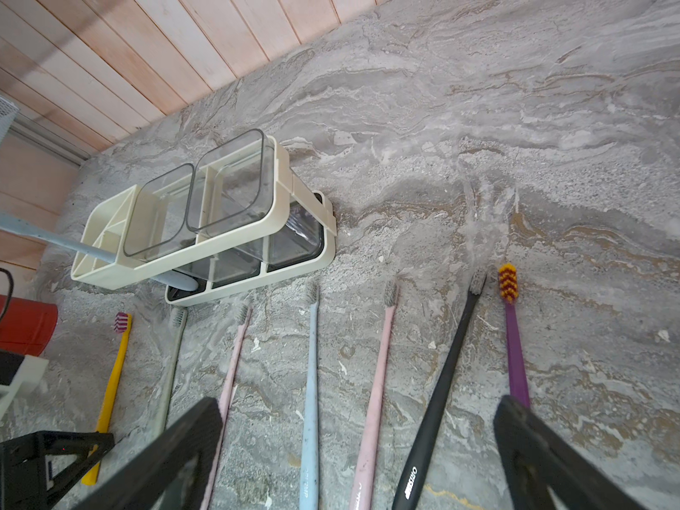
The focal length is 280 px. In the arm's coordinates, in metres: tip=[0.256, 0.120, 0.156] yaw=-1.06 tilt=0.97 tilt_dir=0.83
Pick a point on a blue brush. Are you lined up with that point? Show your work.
Blue brush: pixel (311, 375)
Spot straight below the gripper: (438, 404)
Gap right in the image ≈ -0.111 m
Gap up in the image ≈ 0.020 m
Image right, in the arm's axes = (cos(yaw), sin(yaw)) = (cos(-1.06), sin(-1.06)) = (0.489, -0.872)
Image up, in the arm's axes = (-sin(yaw), cos(yaw)) = (0.872, 0.489)
Move = gap right · image right + gap up · image up = -0.111 · (0.489, -0.872) + 0.020 · (0.872, 0.489) = (-0.037, 0.107) m
New position = tip + move = (0.256, 0.120) + (-0.037, 0.107) = (0.219, 0.227) m
Length of the move = √((-0.037)² + 0.107²) = 0.113 m
Lined up (within 0.02 m)? 0.113 ≥ 0.02, so no
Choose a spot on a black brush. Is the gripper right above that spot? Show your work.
Black brush: pixel (449, 375)
Spot straight below the gripper: (438, 404)
Gap right in the image ≈ 0.009 m
Gap up in the image ≈ 0.019 m
Image right, in the arm's axes = (cos(yaw), sin(yaw)) = (cos(-1.06), sin(-1.06)) = (0.489, -0.872)
Image up, in the arm's axes = (-sin(yaw), cos(yaw)) = (0.872, 0.489)
Move = gap right · image right + gap up · image up = 0.009 · (0.489, -0.872) + 0.019 · (0.872, 0.489) = (0.021, 0.001) m
New position = tip + move = (0.256, 0.120) + (0.021, 0.001) = (0.277, 0.121) m
Length of the move = √(0.021² + 0.001²) = 0.021 m
Lined up (within 0.02 m)? 0.021 ≥ 0.02, so no
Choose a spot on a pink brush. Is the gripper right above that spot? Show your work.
Pink brush: pixel (232, 371)
Spot straight below the gripper: (438, 404)
Gap right in the image ≈ -0.207 m
Gap up in the image ≈ 0.025 m
Image right, in the arm's axes = (cos(yaw), sin(yaw)) = (cos(-1.06), sin(-1.06)) = (0.489, -0.872)
Image up, in the arm's axes = (-sin(yaw), cos(yaw)) = (0.872, 0.489)
Move = gap right · image right + gap up · image up = -0.207 · (0.489, -0.872) + 0.025 · (0.872, 0.489) = (-0.079, 0.193) m
New position = tip + move = (0.256, 0.120) + (-0.079, 0.193) = (0.177, 0.313) m
Length of the move = √((-0.079)² + 0.193²) = 0.209 m
Lined up (within 0.02 m)? 0.209 ≥ 0.02, so no
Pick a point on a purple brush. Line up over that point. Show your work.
Purple brush: pixel (514, 353)
Spot straight below the gripper: (438, 404)
Gap right in the image ≈ 0.057 m
Gap up in the image ≈ 0.032 m
Image right, in the arm's axes = (cos(yaw), sin(yaw)) = (cos(-1.06), sin(-1.06)) = (0.489, -0.872)
Image up, in the arm's axes = (-sin(yaw), cos(yaw)) = (0.872, 0.489)
Move = gap right · image right + gap up · image up = 0.057 · (0.489, -0.872) + 0.032 · (0.872, 0.489) = (0.056, -0.034) m
New position = tip + move = (0.256, 0.120) + (0.056, -0.034) = (0.312, 0.086) m
Length of the move = √(0.056² + (-0.034)²) = 0.066 m
Lined up already (within 0.02 m)? 0.066 ≥ 0.02, so no
